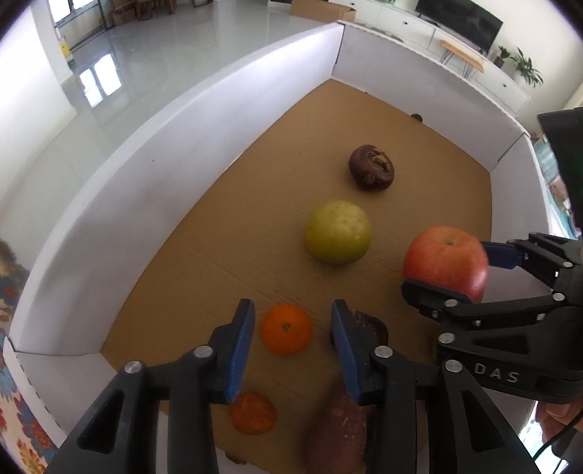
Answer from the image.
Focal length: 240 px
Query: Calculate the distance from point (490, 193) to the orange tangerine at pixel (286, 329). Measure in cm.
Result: About 33.0 cm.
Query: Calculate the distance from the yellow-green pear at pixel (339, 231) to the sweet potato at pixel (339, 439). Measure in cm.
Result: About 14.0 cm.
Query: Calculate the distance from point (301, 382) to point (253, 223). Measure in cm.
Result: About 13.0 cm.
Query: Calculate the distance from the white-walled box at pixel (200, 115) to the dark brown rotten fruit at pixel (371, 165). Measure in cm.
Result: About 14.9 cm.
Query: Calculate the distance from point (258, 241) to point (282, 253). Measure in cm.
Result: About 2.2 cm.
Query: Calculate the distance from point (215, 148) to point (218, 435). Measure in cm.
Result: About 22.4 cm.
